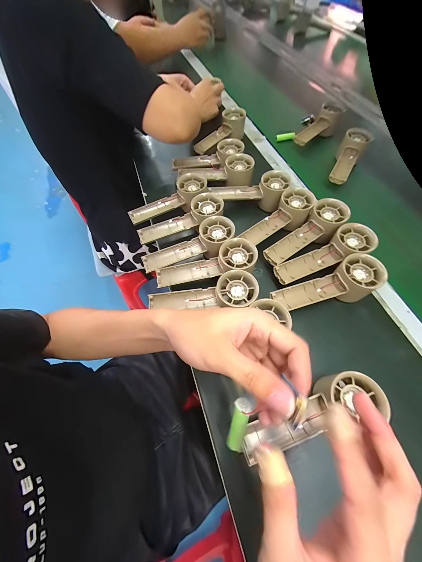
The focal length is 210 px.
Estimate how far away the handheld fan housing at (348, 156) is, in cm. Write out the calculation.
Opposite edges: (364, 129), (330, 182)
Physical size ≈ 13.7 cm
Size in pixels = √((364 − 330)² + (182 − 129)²) = 63 px
Distance from the camera = focal length × physical size / size in pixels = 210 × 13.7 / 63 = 45.7 cm
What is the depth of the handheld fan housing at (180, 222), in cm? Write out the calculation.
Opposite edges: (139, 239), (221, 198)
Physical size ≈ 16.3 cm
Size in pixels = √((221 − 139)² + (239 − 198)²) = 92 px
Distance from the camera = focal length × physical size / size in pixels = 210 × 16.3 / 92 = 37.2 cm
